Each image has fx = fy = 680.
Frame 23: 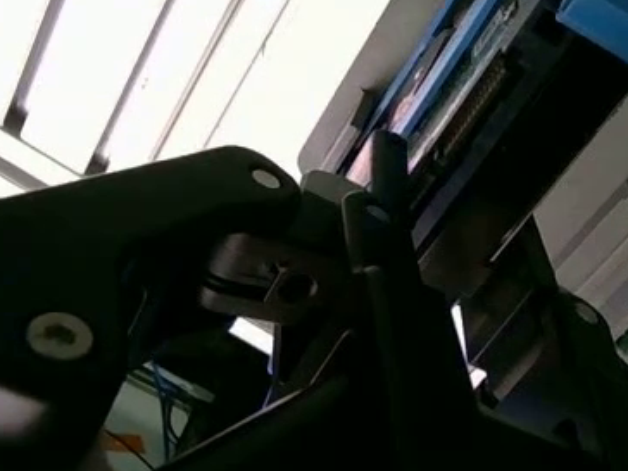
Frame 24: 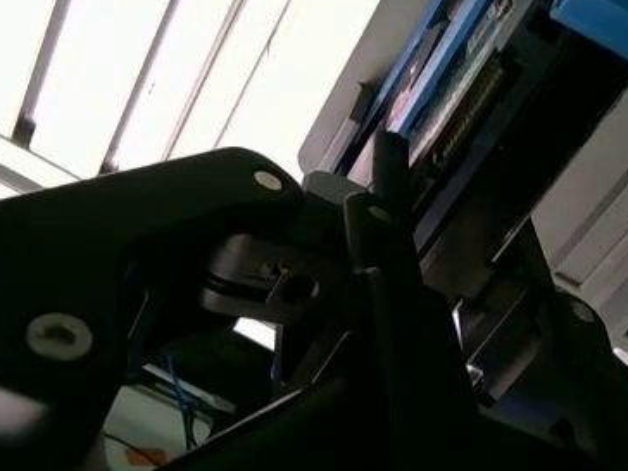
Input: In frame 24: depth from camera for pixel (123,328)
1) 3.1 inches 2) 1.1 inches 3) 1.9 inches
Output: 1) 3.1 inches
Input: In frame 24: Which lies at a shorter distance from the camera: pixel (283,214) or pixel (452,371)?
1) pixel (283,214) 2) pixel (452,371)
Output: 2) pixel (452,371)
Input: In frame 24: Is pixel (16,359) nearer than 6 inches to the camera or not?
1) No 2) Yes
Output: 2) Yes
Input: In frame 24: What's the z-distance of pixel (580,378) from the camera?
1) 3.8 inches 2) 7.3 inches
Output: 1) 3.8 inches
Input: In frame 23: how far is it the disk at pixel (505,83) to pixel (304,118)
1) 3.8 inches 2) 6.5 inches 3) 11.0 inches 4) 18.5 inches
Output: 2) 6.5 inches
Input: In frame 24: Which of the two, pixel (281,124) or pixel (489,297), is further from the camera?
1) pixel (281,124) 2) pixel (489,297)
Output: 1) pixel (281,124)
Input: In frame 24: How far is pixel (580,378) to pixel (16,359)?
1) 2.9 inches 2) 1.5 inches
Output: 1) 2.9 inches
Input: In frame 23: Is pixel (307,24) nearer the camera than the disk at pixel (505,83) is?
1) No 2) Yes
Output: 1) No
